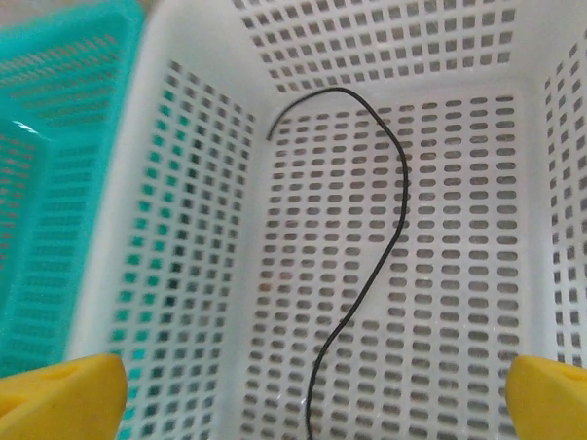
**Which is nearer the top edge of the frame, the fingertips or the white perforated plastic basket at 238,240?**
the white perforated plastic basket at 238,240

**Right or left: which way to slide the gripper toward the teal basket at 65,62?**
left

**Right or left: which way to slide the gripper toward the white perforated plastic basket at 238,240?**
left

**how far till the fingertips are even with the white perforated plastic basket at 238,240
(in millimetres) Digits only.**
179

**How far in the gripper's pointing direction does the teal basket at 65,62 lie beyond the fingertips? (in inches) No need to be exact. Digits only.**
11

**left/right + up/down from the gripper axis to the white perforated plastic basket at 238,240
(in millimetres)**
56 left, 57 down

